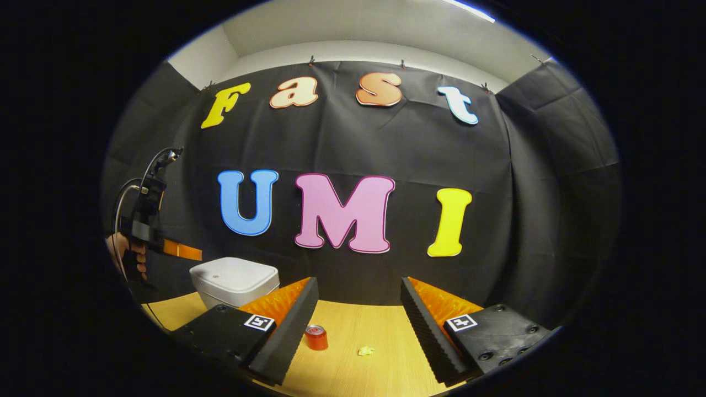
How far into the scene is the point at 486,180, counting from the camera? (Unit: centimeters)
61.1
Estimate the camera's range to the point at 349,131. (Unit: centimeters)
63.6
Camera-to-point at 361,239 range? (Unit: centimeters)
64.7
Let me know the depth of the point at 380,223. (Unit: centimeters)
63.8
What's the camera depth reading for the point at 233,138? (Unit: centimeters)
61.4
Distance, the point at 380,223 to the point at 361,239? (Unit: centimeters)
9.7
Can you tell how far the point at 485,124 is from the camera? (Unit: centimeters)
60.3
